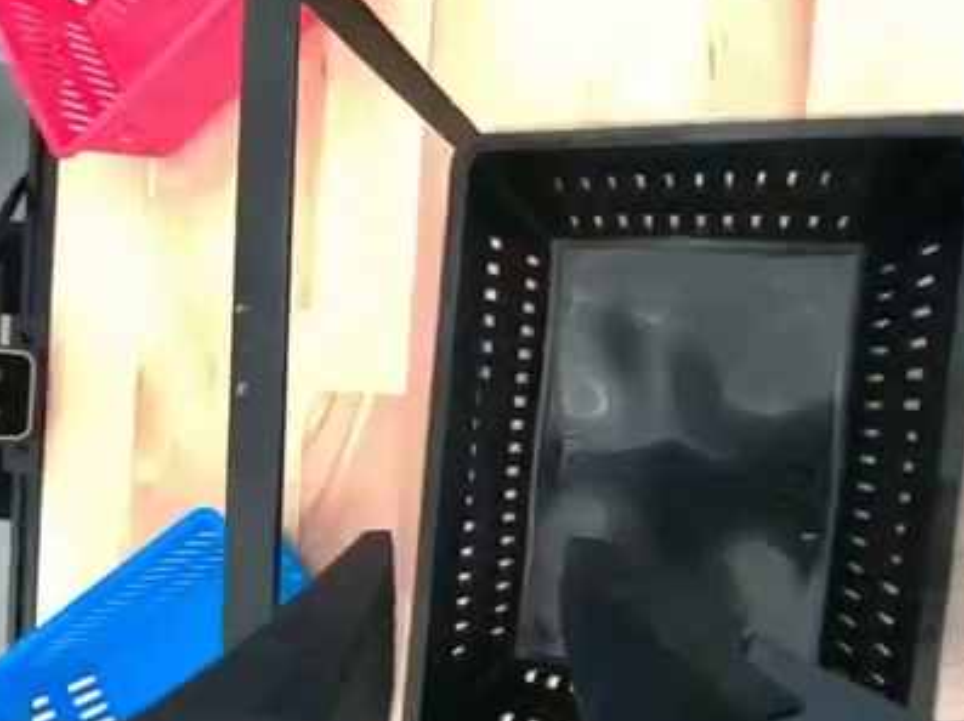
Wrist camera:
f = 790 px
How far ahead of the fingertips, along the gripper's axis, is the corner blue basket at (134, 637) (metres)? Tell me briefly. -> Close to 0.209 meters.
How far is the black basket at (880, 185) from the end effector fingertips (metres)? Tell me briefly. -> 0.147 meters, roughly.
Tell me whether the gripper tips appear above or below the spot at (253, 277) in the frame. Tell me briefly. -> The gripper tips appear below the spot at (253, 277) in the frame.
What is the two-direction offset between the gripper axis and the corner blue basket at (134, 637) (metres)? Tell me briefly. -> Move the gripper 0.138 meters left and 0.161 meters down.
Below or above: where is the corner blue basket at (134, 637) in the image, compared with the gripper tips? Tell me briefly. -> In the image, the corner blue basket at (134, 637) is below the gripper tips.
